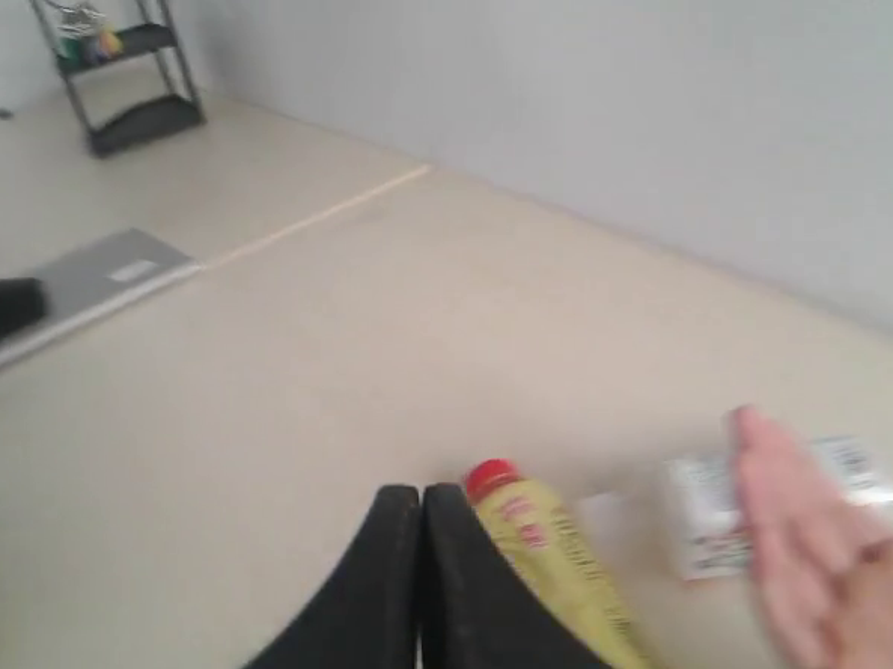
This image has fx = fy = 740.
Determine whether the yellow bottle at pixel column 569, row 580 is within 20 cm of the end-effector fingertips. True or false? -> false
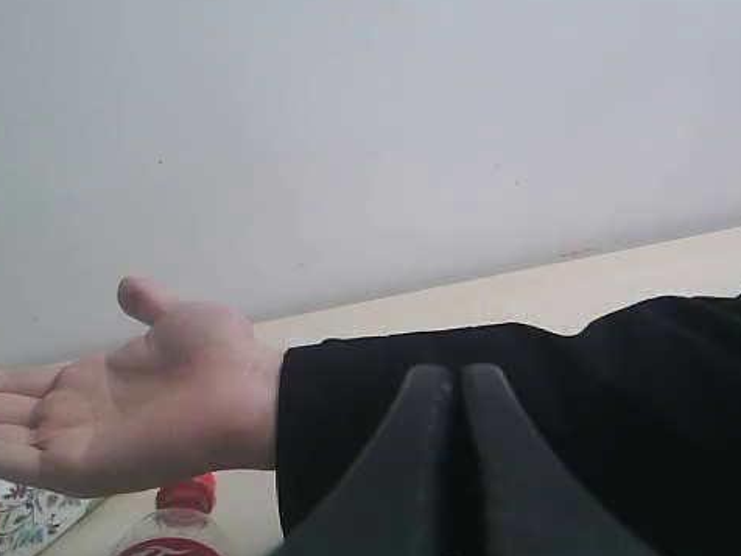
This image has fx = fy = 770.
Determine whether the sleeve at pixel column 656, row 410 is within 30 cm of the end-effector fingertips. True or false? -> true
